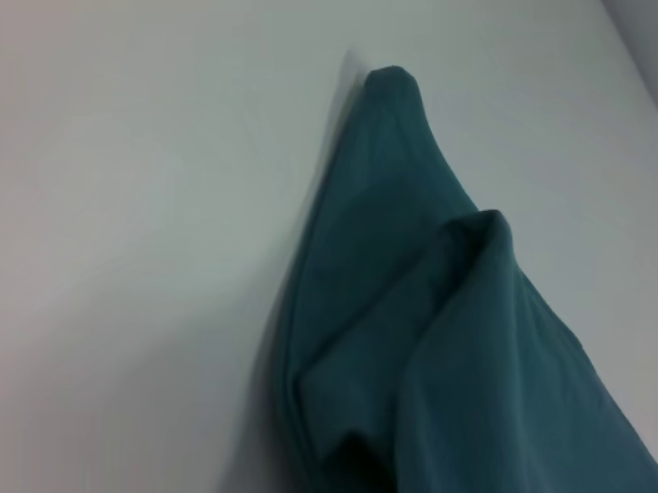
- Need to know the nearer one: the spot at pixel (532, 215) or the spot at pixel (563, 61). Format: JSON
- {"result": "spot at pixel (532, 215)"}
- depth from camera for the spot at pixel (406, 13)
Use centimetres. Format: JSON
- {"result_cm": 39.0}
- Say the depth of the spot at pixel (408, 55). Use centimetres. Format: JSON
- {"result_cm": 38.1}
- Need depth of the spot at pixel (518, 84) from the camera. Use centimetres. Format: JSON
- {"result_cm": 50.6}
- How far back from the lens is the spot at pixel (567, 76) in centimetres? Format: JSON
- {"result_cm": 62.0}
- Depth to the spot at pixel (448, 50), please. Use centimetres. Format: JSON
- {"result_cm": 42.0}
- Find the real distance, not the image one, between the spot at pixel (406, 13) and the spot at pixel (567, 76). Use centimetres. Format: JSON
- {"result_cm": 27.7}
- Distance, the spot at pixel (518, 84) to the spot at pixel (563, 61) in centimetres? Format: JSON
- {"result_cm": 14.8}
